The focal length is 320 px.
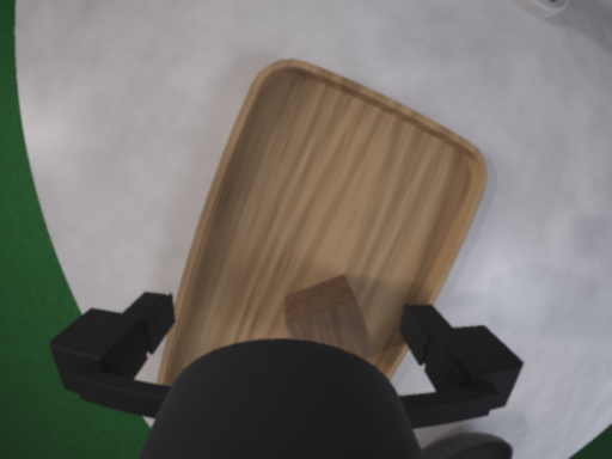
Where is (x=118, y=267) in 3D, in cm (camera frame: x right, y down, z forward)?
(-14.7, 3.0, 21.6)

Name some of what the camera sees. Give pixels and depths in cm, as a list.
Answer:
- cube (329, 317): 18.1 cm
- tray (323, 213): 21.4 cm

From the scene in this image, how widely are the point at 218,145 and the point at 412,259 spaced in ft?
0.531

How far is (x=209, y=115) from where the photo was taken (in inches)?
7.84

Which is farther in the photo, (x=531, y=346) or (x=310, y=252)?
(x=531, y=346)

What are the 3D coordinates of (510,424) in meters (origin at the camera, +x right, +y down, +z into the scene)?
(0.256, 0.244, 0.281)

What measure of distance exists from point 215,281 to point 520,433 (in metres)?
0.427

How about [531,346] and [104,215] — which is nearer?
[104,215]

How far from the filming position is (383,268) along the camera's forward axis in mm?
224

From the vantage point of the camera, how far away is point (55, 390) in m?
1.157

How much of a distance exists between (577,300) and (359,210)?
0.281 meters

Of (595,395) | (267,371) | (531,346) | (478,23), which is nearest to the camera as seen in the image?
(267,371)

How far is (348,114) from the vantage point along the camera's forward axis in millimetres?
201

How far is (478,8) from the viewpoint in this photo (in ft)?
0.622

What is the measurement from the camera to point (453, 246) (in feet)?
0.687

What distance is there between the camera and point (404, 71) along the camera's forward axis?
0.200 meters

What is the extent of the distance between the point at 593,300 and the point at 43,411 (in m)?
2.348

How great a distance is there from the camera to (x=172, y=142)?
0.660 feet
